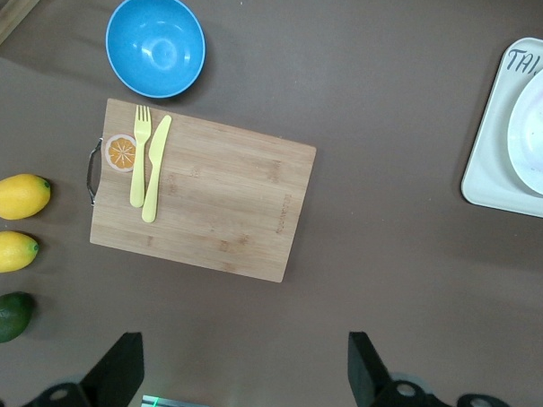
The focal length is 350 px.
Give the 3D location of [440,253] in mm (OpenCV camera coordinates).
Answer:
(297, 88, 610)

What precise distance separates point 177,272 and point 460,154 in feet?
1.705

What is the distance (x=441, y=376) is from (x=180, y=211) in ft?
1.914

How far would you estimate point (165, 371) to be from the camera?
64.3 cm

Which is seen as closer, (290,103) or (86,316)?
(290,103)

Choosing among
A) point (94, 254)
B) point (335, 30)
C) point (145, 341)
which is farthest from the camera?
point (145, 341)

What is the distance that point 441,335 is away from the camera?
25.37 inches

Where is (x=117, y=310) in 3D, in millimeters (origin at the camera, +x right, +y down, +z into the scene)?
(-276, 191, 612)

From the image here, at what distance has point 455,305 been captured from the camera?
632 mm

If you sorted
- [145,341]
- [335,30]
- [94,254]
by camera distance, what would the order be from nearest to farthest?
[335,30], [94,254], [145,341]

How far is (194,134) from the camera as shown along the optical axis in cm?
54.1

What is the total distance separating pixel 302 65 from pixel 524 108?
14.37 inches

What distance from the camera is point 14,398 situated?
2.113ft

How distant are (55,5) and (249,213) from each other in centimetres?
42.3

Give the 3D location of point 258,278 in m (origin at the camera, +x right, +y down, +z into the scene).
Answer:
(-0.024, 0.132, 0.609)

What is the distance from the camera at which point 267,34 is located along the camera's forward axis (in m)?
0.529

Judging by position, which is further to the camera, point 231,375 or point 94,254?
point 231,375

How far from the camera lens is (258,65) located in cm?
53.7

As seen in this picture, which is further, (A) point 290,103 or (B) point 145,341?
(B) point 145,341

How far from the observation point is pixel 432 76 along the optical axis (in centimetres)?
55.0

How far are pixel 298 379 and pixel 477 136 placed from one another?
0.537 metres

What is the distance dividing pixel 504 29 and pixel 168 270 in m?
0.665

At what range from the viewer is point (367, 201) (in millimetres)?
588
